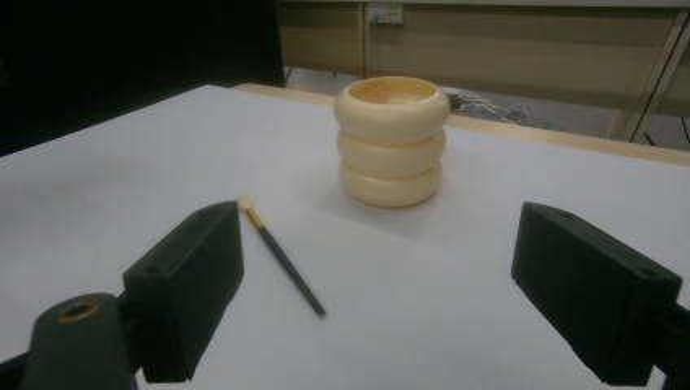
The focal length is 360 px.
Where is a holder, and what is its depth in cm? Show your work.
Location: (391, 142)
Opposite edges: (337, 142), (445, 142)
Span in pixels = 445 − 337 = 108 px
Physical span ≈ 9.5 cm
Distance = focal length × physical span ÷ span in pixels = 360 × 9.5 ÷ 108 = 31.7 cm
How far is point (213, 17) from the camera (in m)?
1.212
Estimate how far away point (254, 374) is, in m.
0.206
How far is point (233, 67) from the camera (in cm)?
135.2
